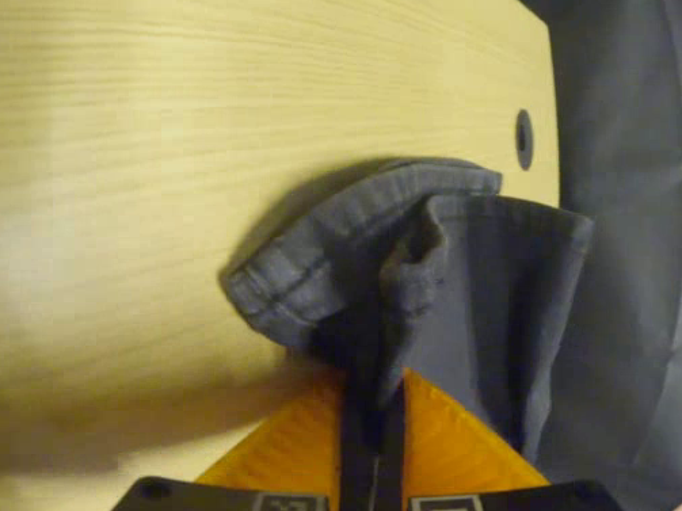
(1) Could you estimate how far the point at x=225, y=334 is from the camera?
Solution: 14.2 cm.
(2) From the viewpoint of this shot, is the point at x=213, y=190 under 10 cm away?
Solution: No.
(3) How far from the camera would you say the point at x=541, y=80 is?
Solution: 41.4 cm.
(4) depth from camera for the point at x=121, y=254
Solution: 11.2 cm.
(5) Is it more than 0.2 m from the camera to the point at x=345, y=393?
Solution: No.
